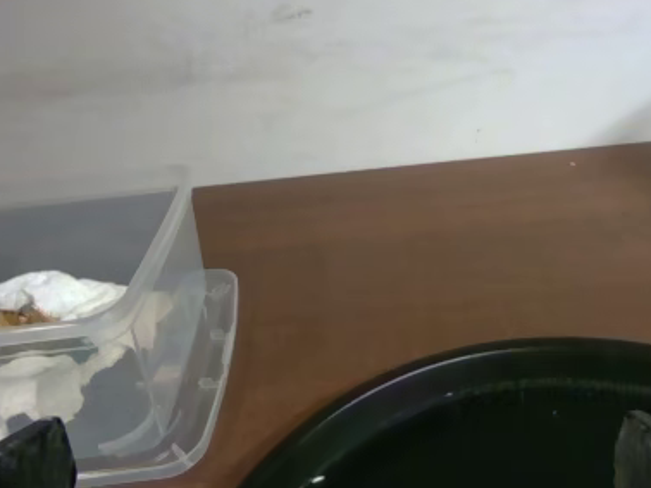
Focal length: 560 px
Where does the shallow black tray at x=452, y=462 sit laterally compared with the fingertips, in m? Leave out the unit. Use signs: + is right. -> 0.05
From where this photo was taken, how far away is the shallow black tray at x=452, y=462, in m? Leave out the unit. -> 0.29
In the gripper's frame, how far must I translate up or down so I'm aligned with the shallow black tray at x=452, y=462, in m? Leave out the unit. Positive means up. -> -0.15
